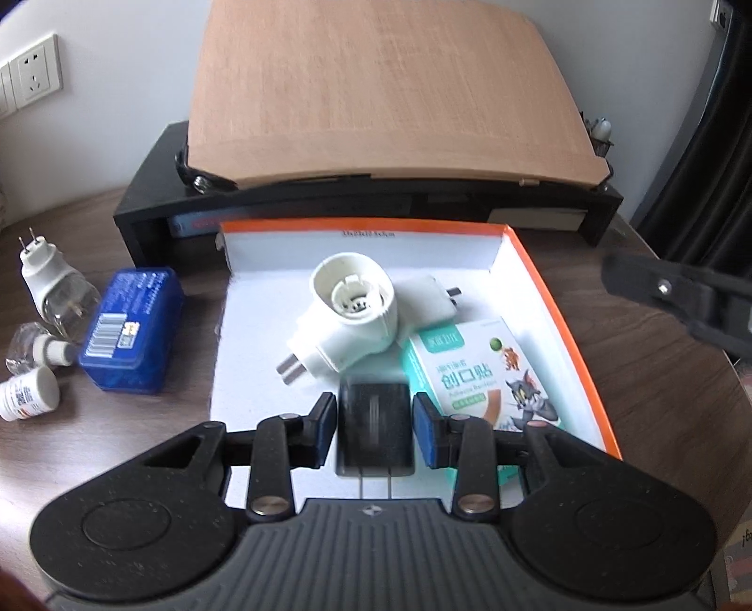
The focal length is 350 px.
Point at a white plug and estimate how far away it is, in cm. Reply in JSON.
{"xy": [348, 323], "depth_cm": 18.4}
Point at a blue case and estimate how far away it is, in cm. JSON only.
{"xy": [123, 353], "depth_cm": 18.0}
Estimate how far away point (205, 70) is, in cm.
21.2
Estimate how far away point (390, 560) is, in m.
0.047
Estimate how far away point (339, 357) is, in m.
0.199
